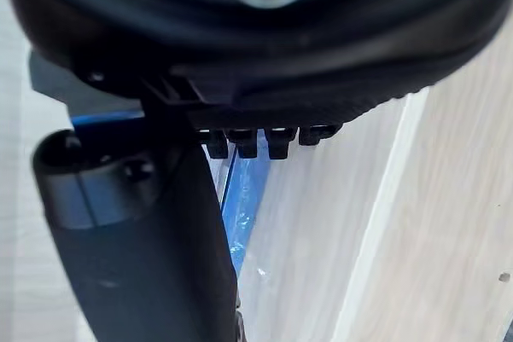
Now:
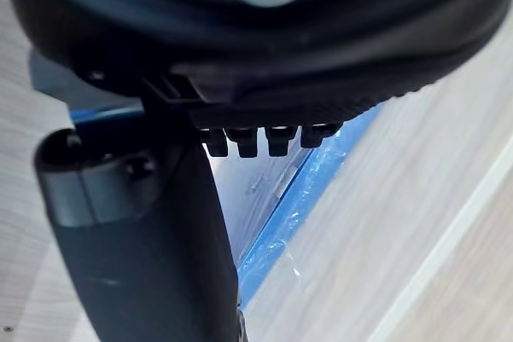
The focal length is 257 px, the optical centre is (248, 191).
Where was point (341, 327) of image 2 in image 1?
[310, 315]
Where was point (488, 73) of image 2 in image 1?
hidden
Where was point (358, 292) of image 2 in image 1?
[315, 277]
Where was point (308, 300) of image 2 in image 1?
[277, 295]
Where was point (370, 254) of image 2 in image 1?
[315, 236]
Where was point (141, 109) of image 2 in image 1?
on the gripper
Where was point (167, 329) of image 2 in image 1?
on the gripper
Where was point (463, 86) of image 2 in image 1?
hidden
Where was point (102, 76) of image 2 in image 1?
on the gripper
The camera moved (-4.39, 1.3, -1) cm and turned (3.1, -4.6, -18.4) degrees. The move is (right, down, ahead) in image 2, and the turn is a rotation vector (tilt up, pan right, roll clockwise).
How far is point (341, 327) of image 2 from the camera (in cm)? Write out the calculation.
In image 1: (310, 315)
Lens distortion: small
Without the rotation = (310, 315) rotated by (-3.1, 4.6, 18.4) degrees = (287, 352)
Disparity in x = 287 - 341 = -54 px
Pixels from centre = 287 - 248 = 39 px
Depth = (focal length × move right - pixels from centre × move ahead) / disparity = (257 × (-4.39) - 39 × (-1)) / (-54) = (-1128.23 - (-39)) / (-54) = -1089.23 / (-54) = 20.2 cm
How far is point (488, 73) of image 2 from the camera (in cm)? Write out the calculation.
In image 1: hidden, so can't triangulate
Depth ≈ 18.4 cm
